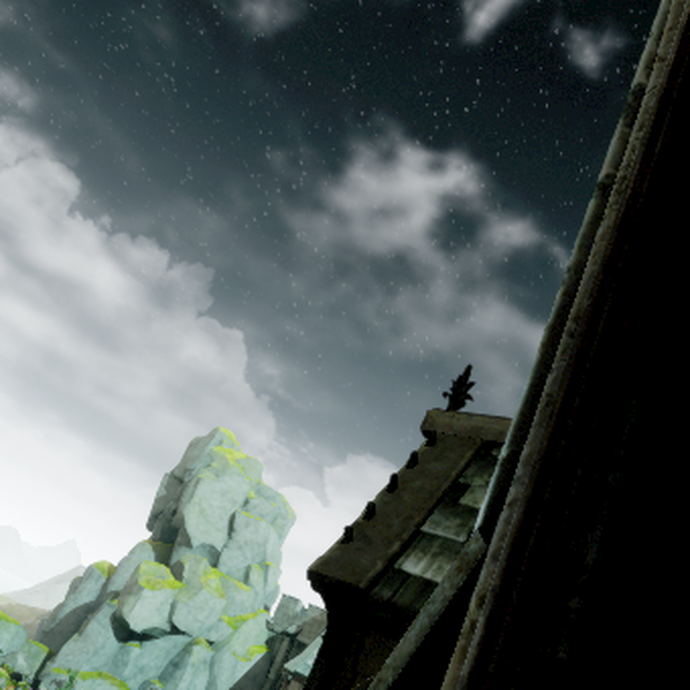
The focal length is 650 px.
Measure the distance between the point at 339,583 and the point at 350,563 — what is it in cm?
32

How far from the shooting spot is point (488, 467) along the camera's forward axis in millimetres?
8597

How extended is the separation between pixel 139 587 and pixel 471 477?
31698 mm

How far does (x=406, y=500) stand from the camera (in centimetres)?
812

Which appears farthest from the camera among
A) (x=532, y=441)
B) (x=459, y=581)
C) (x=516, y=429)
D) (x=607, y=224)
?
(x=516, y=429)

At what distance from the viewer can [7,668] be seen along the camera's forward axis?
99.0ft

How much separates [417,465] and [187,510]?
35.5 meters

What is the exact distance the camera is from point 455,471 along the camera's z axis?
8.48 meters

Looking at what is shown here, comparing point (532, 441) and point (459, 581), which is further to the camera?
point (459, 581)

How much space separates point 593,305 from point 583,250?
1582mm

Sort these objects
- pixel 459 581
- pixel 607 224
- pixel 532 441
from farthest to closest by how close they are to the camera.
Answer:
pixel 459 581 > pixel 607 224 > pixel 532 441

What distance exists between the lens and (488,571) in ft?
3.30

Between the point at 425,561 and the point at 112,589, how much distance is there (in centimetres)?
3834

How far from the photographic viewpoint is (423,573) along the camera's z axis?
7.01 meters

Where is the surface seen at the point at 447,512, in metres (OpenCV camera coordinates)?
(1.24, 2.10, 7.91)

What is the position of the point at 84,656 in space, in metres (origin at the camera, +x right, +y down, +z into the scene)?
(-14.32, 17.33, 32.81)

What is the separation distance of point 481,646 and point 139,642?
3986 centimetres

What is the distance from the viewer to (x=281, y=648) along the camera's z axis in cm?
3749

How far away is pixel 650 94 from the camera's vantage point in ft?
4.97

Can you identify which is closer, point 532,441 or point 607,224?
point 532,441

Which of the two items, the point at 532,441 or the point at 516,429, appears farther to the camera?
the point at 516,429

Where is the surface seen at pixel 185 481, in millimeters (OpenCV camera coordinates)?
(-11352, 10012, 44570)

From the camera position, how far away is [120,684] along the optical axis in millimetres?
32762
